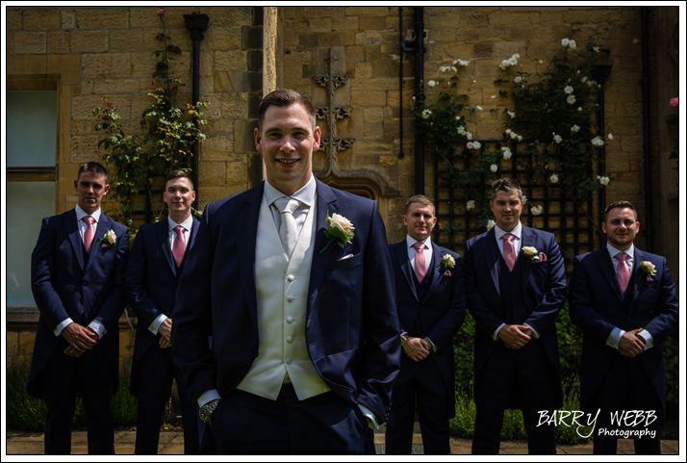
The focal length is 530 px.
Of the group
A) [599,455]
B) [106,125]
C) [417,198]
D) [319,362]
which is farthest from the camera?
[106,125]

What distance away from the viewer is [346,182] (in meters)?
6.54

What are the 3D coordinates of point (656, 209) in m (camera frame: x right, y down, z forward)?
(3.74, -0.26, 6.29)

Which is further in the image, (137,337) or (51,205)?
(51,205)

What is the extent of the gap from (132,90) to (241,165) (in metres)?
1.39

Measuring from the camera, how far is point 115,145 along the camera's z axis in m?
5.31

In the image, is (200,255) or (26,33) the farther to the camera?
(26,33)

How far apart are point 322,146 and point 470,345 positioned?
2.92 meters

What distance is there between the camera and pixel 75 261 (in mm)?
3531

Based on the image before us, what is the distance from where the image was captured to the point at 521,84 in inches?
252

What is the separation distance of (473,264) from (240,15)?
3.53m

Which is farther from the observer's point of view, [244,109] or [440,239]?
[440,239]

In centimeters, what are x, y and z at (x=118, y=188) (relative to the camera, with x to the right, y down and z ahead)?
(-224, -43, 525)

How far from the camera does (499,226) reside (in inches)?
145

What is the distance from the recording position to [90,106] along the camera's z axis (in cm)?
544

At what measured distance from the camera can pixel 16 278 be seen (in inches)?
221

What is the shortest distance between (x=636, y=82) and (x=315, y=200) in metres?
6.06

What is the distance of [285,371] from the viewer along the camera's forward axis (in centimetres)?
177

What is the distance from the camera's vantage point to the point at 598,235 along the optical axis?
6.36m

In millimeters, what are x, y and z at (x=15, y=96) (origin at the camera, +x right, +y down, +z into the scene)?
(-3600, -1480, 5781)

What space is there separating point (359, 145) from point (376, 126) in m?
0.32

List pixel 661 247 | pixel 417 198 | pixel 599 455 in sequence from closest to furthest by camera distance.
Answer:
pixel 599 455 → pixel 417 198 → pixel 661 247

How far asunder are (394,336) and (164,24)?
4735 millimetres
